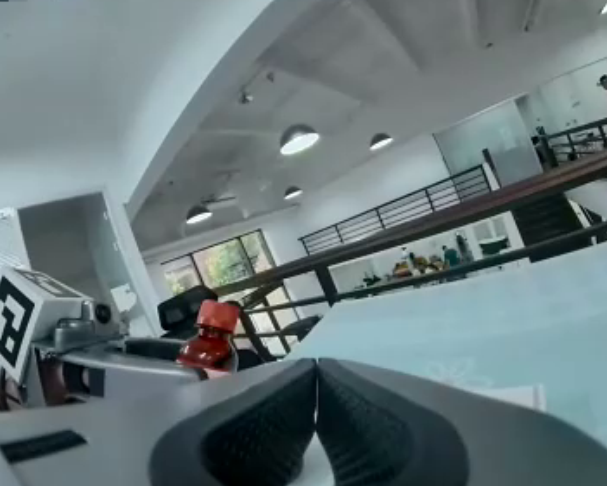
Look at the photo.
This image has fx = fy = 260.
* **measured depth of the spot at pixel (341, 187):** 7.20 metres
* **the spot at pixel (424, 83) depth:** 5.25 metres
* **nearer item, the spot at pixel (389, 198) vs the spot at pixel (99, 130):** The spot at pixel (99, 130)
